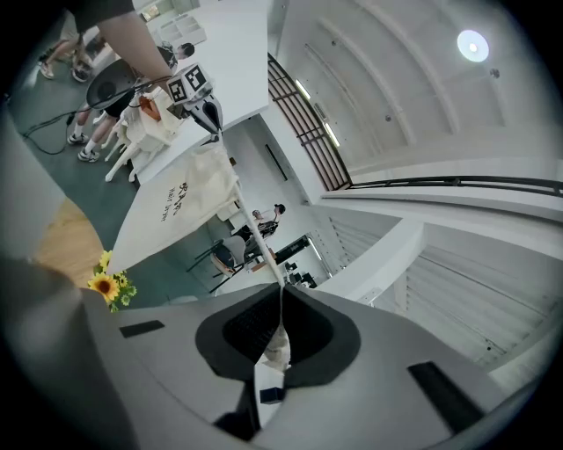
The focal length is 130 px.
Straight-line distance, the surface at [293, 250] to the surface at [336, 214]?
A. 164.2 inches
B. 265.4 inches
A
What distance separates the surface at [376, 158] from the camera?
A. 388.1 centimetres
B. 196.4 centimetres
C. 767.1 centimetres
A
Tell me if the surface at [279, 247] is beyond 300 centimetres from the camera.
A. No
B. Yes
B
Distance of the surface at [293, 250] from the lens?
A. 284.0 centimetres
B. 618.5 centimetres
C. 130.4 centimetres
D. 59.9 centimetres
B
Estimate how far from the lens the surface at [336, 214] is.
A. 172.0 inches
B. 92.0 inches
B
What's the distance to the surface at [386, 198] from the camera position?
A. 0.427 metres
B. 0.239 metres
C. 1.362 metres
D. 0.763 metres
C
